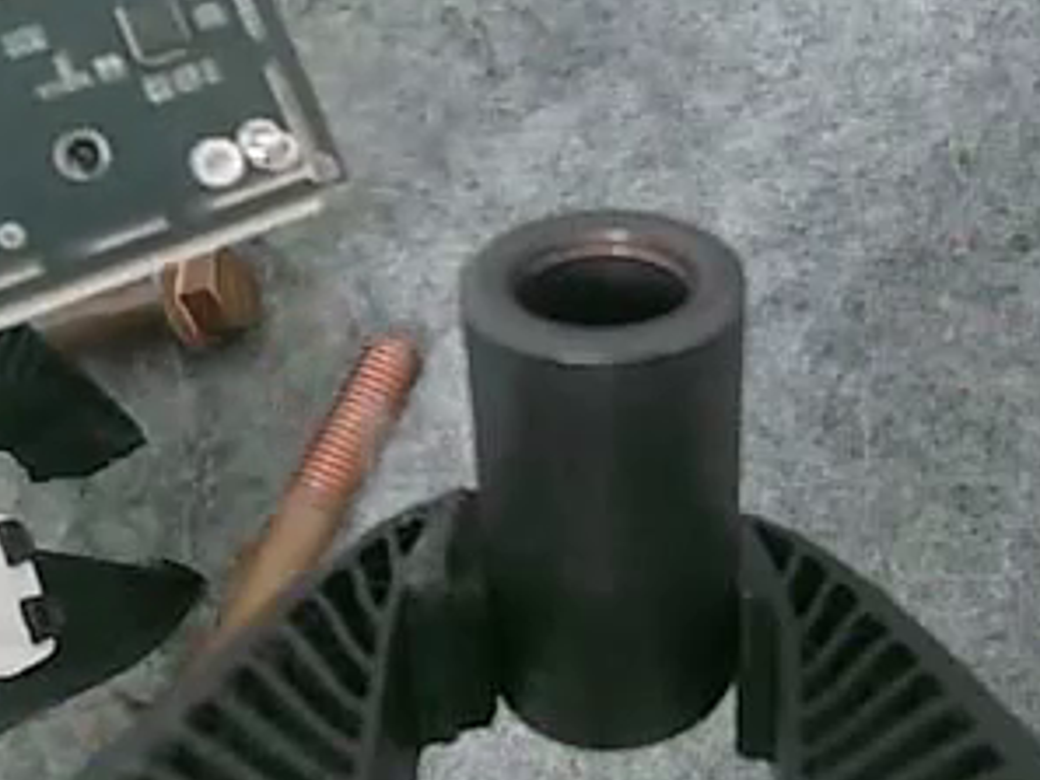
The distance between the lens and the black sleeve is 4 in.
